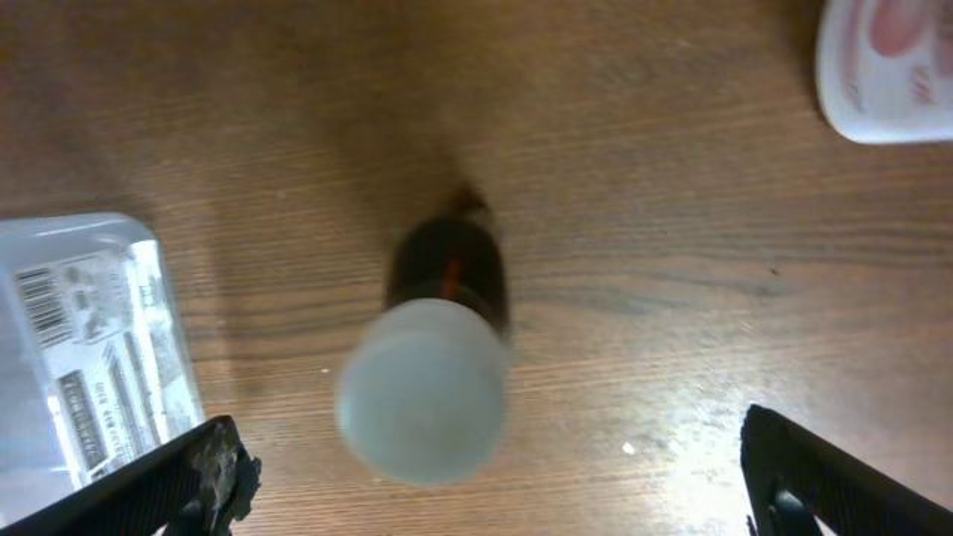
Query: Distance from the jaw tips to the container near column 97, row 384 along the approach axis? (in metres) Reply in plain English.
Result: The fingertips would draw even with the container near column 97, row 384 after a forward move of 0.048 meters.
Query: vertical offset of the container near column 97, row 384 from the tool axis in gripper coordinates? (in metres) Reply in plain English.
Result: The TCP, moving up or down in the gripper frame to center on the container near column 97, row 384, needs to go 0.025 meters down.
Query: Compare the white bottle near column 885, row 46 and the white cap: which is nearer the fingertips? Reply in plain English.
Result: Between the white bottle near column 885, row 46 and the white cap, the closer to the fingers is the white cap.
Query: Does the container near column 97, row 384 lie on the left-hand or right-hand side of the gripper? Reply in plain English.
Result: Relative to the gripper, the container near column 97, row 384 is on the left.
